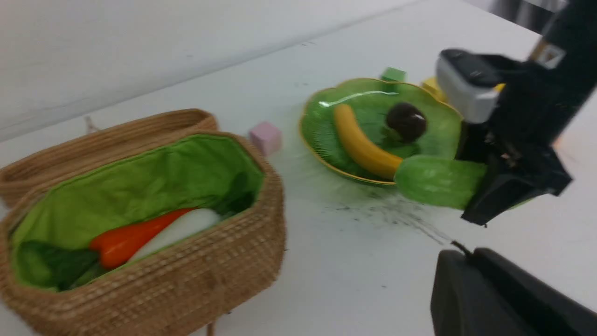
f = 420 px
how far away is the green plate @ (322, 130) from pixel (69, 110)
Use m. 0.423
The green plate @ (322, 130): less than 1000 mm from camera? Yes.
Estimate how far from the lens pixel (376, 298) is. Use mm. 473
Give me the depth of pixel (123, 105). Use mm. 732
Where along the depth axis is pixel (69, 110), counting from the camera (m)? 0.704
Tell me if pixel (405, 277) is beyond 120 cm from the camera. No.
